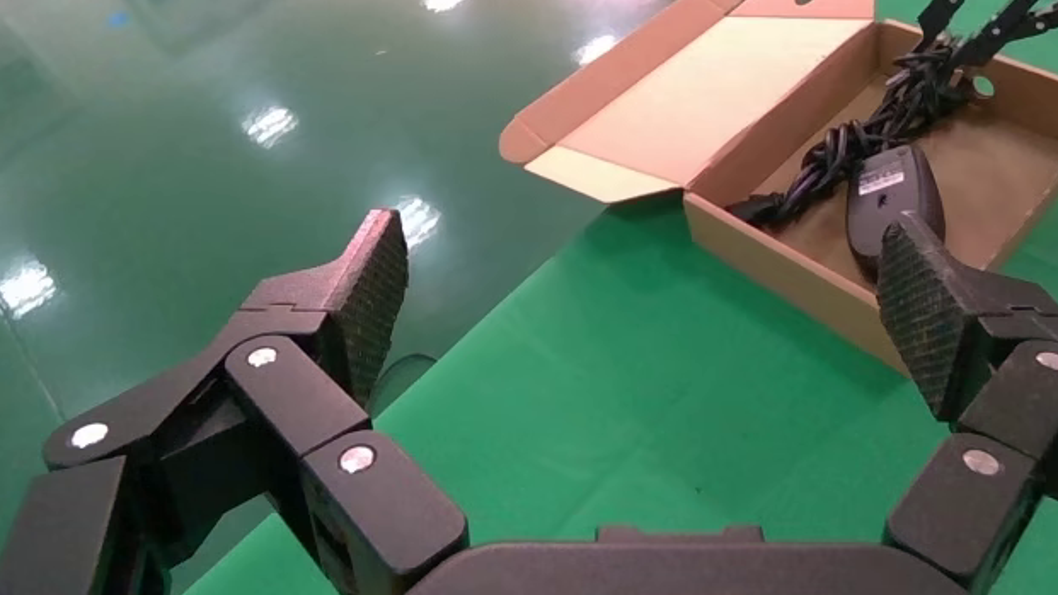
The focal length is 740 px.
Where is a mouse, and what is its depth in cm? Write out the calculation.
Pixel: (895, 186)
Endpoints: (847, 227), (937, 194)
Apparent span = √((937 - 847)² + (227 - 194)²) = 96 px
Actual span ≈ 6.0 cm
Depth = focal length · actual span / apparent span = 740 · 6.0 / 96 = 46.2 cm
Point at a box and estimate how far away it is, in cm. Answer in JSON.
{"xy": [694, 115], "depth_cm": 60.7}
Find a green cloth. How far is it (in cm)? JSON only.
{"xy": [648, 401], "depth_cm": 44.8}
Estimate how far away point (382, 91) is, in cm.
204.8
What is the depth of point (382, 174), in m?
1.825
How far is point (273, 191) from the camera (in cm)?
184.2
